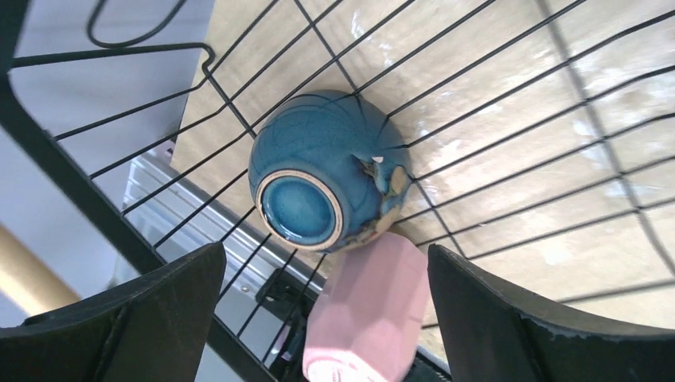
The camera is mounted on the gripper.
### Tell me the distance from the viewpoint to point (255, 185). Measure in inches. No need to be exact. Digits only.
9

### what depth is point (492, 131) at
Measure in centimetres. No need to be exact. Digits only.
24

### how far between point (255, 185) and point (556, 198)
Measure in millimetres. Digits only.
218

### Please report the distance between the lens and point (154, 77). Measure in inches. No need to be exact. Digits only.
12

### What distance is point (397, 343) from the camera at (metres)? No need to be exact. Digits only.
0.22

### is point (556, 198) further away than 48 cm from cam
no

